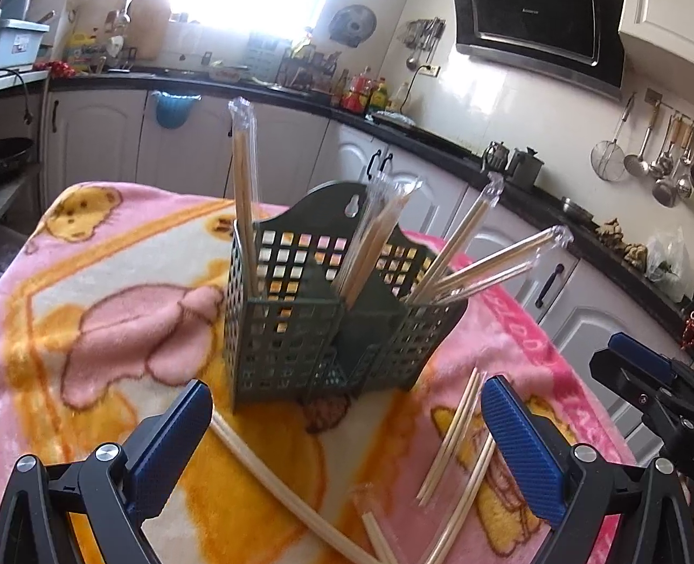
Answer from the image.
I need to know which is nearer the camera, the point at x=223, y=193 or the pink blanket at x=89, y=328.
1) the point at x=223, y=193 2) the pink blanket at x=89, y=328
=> 2) the pink blanket at x=89, y=328
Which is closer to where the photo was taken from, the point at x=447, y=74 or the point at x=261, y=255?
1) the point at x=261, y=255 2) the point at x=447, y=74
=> 1) the point at x=261, y=255
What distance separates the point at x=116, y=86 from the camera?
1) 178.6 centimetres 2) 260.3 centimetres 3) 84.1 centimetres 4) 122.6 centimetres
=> 3) 84.1 centimetres
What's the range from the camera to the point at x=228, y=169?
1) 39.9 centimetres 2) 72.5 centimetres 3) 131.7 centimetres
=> 3) 131.7 centimetres
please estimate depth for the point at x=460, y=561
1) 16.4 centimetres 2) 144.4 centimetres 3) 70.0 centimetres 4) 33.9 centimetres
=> 1) 16.4 centimetres
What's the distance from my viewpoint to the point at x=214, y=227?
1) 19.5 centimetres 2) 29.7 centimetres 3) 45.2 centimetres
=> 3) 45.2 centimetres
